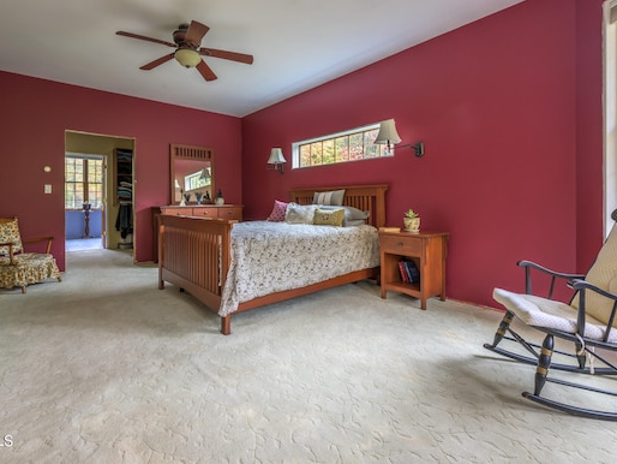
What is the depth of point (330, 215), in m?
3.707
